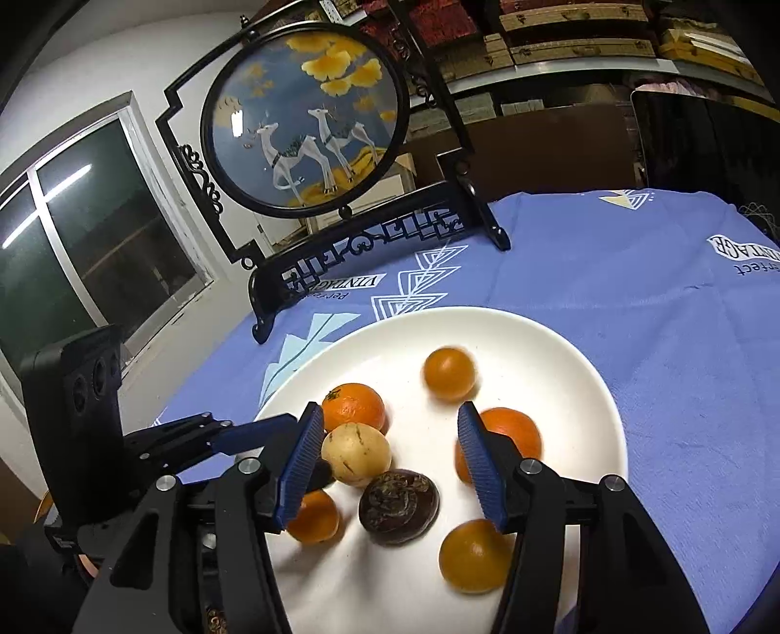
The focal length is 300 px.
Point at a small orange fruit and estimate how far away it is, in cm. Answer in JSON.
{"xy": [449, 374], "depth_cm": 18.3}
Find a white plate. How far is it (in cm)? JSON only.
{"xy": [560, 351], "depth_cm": 16.5}
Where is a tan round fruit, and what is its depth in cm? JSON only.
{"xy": [355, 455], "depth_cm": 15.7}
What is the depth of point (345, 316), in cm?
37.9
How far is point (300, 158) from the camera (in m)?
0.355
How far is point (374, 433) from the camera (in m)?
0.169
